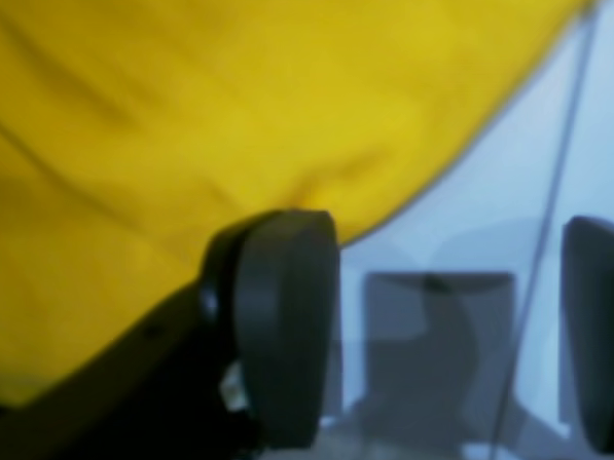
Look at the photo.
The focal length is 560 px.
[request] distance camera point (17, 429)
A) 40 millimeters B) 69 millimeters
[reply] B)
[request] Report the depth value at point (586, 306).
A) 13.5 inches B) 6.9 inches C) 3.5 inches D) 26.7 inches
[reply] C)
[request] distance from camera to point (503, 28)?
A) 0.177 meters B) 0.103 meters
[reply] B)
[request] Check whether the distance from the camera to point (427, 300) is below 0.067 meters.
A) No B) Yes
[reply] A)
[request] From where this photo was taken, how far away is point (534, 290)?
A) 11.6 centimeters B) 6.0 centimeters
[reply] A)
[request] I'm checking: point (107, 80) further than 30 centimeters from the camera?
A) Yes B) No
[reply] B)
